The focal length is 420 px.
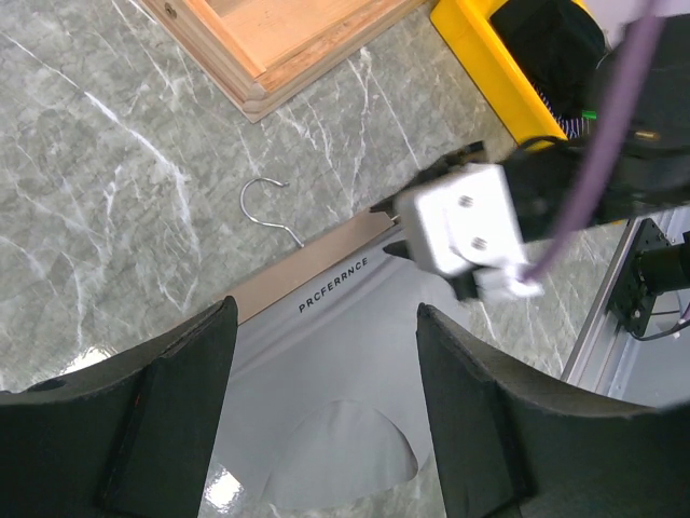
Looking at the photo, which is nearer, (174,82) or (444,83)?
(174,82)

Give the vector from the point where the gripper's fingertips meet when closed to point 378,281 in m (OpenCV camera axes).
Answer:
(0.041, 0.001, 0.267)

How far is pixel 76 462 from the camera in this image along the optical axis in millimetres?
62

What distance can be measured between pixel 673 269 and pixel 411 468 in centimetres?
46.1

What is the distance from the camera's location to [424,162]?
0.481m

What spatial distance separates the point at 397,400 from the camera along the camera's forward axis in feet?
1.295

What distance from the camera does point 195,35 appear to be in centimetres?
35.6

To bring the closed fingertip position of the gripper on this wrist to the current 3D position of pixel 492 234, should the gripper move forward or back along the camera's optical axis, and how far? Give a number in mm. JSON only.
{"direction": "forward", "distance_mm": 40}

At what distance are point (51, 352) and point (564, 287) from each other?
1.796 feet

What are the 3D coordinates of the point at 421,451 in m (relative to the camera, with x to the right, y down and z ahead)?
(0.073, 0.178, 0.393)

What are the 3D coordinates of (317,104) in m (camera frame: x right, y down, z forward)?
(-0.027, -0.162, 0.434)

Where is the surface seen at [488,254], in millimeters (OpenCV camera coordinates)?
(65, -3, 189)

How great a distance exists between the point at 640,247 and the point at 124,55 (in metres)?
0.702

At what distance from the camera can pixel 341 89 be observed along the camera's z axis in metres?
0.453

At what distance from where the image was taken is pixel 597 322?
55.2 cm

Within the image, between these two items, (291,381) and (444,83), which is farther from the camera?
(444,83)

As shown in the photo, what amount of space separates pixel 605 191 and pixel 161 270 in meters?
0.306

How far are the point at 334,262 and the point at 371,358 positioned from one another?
0.096 m

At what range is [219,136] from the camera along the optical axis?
37.8 centimetres

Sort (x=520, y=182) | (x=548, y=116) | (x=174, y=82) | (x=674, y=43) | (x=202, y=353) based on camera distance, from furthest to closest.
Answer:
(x=548, y=116) > (x=174, y=82) > (x=520, y=182) > (x=674, y=43) > (x=202, y=353)

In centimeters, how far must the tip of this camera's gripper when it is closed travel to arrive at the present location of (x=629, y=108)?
14.3

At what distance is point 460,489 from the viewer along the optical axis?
94 mm

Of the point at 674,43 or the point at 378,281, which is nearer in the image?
the point at 674,43

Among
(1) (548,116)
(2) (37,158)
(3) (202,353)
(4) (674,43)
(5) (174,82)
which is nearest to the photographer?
(3) (202,353)

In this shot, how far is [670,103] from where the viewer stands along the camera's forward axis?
0.533 feet

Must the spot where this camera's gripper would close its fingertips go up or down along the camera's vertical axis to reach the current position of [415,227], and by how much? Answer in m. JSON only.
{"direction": "up", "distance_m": 0.034}

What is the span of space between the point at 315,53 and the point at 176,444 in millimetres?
366
